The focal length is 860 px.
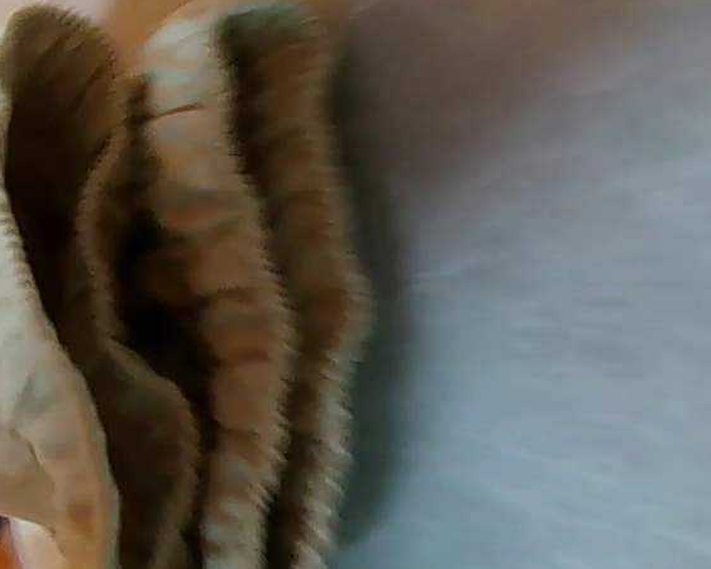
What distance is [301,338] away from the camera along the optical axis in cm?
13.6

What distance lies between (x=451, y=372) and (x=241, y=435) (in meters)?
0.04

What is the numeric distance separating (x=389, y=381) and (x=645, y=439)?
0.190ft

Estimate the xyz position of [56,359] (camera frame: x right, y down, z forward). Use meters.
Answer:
(-0.041, 0.010, 0.113)

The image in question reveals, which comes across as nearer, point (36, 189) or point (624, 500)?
point (624, 500)

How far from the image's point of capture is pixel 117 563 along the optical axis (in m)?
0.11

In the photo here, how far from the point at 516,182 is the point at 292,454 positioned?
56 mm

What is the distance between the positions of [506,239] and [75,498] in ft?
0.23

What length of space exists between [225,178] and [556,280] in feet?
0.17

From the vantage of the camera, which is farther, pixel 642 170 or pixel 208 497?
pixel 208 497

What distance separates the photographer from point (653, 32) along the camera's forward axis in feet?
0.30

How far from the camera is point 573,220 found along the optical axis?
0.11 m

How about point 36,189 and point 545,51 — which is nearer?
point 545,51

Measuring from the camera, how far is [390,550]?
168 millimetres

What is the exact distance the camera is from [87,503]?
4.38 inches

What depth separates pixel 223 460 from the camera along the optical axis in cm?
13.0

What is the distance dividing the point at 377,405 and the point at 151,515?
52mm

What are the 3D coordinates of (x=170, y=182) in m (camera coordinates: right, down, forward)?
(-0.029, -0.017, 0.136)

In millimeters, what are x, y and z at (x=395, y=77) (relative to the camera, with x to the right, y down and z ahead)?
(7, -33, 132)

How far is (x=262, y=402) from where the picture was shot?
12.9 cm

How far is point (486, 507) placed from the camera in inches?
5.48
